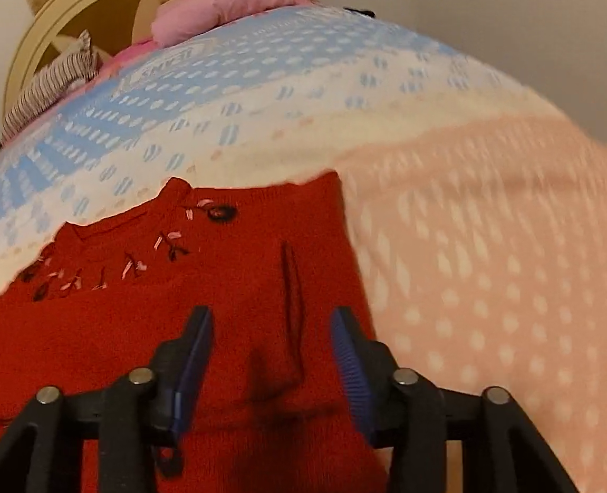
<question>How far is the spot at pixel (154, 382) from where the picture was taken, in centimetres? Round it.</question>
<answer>The depth is 7 centimetres.</answer>
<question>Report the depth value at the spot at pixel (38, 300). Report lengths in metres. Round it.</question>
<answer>Roughly 0.24 metres.</answer>
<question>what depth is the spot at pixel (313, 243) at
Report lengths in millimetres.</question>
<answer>Roughly 213 millimetres from the viewpoint.</answer>
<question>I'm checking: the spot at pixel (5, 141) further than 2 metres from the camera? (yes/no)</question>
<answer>No</answer>
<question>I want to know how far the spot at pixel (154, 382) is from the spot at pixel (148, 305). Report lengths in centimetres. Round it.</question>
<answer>16 centimetres</answer>
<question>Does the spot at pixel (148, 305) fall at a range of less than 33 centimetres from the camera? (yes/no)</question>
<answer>Yes</answer>
